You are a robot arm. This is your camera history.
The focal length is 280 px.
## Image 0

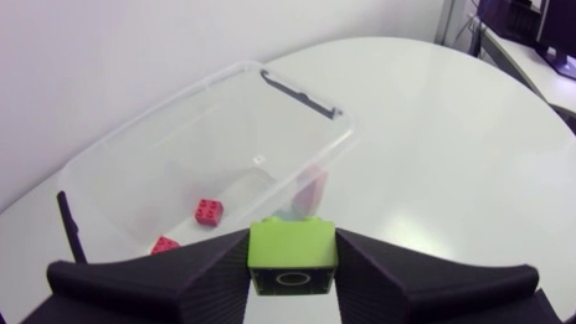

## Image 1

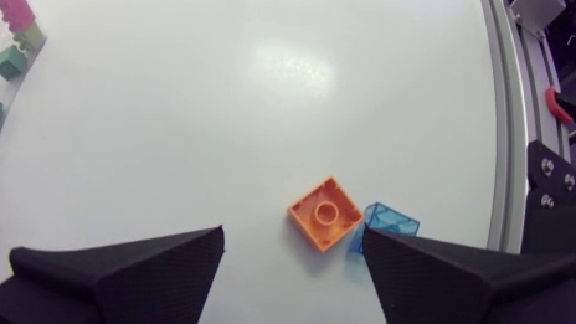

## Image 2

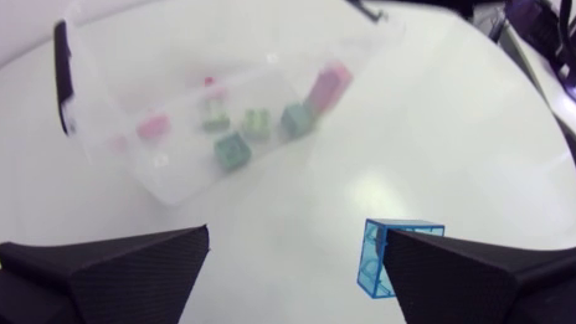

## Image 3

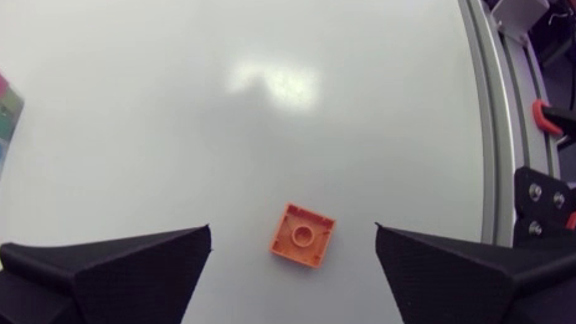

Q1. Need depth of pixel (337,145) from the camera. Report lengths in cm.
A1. 20.4

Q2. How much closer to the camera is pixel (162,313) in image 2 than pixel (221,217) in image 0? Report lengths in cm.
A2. 33.2

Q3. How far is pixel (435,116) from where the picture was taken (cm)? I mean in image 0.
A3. 53.7

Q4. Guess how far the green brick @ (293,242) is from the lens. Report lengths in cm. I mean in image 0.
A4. 9.6

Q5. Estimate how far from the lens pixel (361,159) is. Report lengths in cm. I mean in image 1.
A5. 18.7

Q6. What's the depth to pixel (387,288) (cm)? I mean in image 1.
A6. 8.3

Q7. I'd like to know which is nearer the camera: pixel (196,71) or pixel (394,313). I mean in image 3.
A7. pixel (394,313)

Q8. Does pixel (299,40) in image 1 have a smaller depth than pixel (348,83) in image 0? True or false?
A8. true

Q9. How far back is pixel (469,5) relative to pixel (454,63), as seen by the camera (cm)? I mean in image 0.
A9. 39.2

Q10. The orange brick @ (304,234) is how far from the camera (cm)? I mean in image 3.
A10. 17.1

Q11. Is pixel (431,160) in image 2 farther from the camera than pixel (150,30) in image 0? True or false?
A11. false

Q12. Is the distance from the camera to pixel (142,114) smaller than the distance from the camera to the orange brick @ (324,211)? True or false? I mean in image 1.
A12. false

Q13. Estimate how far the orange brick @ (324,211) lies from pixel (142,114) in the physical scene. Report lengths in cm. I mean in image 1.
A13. 14.5

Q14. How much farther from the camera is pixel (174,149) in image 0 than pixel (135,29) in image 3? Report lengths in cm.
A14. 10.1

